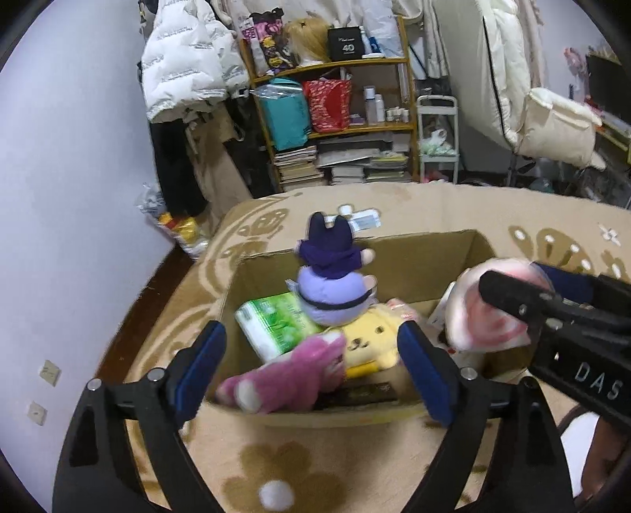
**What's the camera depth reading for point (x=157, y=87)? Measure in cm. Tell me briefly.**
Judging by eye, point (x=157, y=87) is 52.0cm from the camera.

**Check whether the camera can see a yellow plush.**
yes

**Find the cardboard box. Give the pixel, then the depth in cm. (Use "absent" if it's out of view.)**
(x=414, y=256), 22.6cm

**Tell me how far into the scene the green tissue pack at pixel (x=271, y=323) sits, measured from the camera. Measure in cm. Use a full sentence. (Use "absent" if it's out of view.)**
The depth of the green tissue pack at pixel (x=271, y=323) is 19.3cm.

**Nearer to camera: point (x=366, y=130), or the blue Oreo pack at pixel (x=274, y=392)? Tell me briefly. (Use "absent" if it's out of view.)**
absent

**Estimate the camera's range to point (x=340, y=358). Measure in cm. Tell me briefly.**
From the lens, point (x=340, y=358) is about 18.1cm away.

